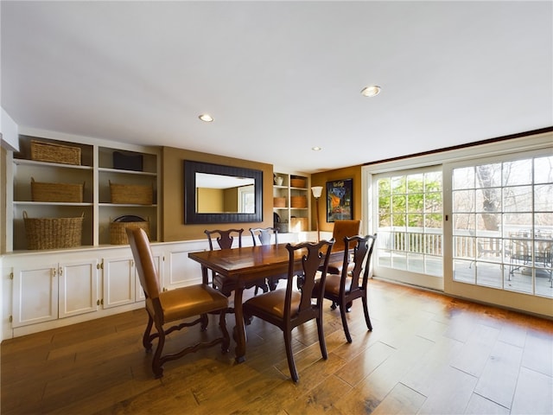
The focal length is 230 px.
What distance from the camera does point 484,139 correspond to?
2953 mm

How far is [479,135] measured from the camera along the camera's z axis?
2791 millimetres

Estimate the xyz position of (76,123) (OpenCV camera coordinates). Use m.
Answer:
(-2.11, -0.89, 2.41)

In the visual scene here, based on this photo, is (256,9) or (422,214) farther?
(422,214)

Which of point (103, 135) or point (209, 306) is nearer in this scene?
point (209, 306)

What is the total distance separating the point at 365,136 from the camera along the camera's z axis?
9.20ft

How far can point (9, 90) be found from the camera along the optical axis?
1752mm

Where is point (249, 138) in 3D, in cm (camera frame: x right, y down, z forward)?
(-35, -88, 294)

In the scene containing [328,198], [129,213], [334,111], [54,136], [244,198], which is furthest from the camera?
[328,198]

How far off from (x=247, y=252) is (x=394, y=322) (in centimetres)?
182

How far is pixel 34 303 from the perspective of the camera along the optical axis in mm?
2375

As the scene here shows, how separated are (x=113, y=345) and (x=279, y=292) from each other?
64.2 inches

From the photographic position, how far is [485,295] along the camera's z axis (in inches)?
120

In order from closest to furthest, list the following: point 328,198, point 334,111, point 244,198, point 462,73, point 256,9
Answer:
point 256,9 < point 462,73 < point 334,111 < point 244,198 < point 328,198

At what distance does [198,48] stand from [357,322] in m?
2.88

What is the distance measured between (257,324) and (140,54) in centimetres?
258

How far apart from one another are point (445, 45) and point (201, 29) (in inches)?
52.6

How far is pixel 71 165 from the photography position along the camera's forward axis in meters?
2.71

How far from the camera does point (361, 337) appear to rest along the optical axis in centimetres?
225

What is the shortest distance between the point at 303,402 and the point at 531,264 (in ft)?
10.5

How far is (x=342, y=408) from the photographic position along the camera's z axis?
4.67 feet

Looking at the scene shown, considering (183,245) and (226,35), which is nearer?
(226,35)

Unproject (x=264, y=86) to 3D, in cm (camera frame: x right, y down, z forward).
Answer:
(-9, -90, 170)
